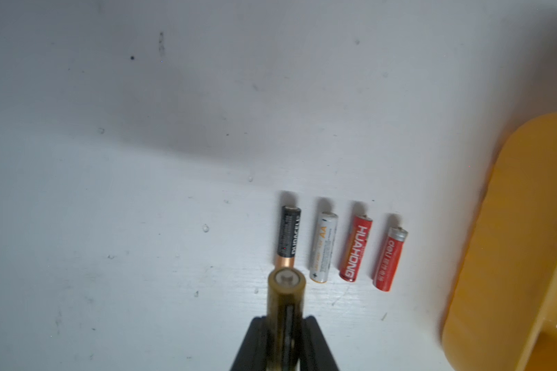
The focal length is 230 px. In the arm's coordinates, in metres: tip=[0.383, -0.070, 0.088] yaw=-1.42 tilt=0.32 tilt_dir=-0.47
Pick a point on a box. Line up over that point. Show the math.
Box: at (530, 242)
Going straight down, the gripper lands at: (285, 325)
Gap right in the image ≈ 0.175 m
Gap up in the image ≈ 0.007 m
Image right, in the arm's axes = (cos(yaw), sin(yaw)) = (cos(-1.42), sin(-1.42)) = (0.150, -0.989)
Image up, in the arm's axes = (-sin(yaw), cos(yaw)) = (0.989, 0.150)
Move = gap right × image right + gap up × image up = 0.175 × (0.150, -0.989) + 0.007 × (0.989, 0.150) = (0.033, -0.172) m
New position = tip + move = (0.383, -0.070) + (0.033, -0.172) = (0.416, -0.242) m
Distance to move = √(0.033² + (-0.172)²) = 0.175 m
Lined up to begin with (within 0.02 m)? 0.175 ≥ 0.02, so no
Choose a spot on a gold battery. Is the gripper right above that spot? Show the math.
Gold battery: at (286, 303)
Going straight down, the gripper lands at: (285, 325)
Gap right in the image ≈ -0.002 m
Gap up in the image ≈ 0.020 m
Image right, in the arm's axes = (cos(yaw), sin(yaw)) = (cos(-1.42), sin(-1.42)) = (0.150, -0.989)
Image up, in the arm's axes = (-sin(yaw), cos(yaw)) = (0.989, 0.150)
Move = gap right × image right + gap up × image up = -0.002 × (0.150, -0.989) + 0.020 × (0.989, 0.150) = (0.019, 0.005) m
New position = tip + move = (0.383, -0.070) + (0.019, 0.005) = (0.402, -0.065) m
Distance to move = √(0.019² + 0.005²) = 0.01965 m
Lined up (within 0.02 m)? 0.01965 < 0.02, so yes
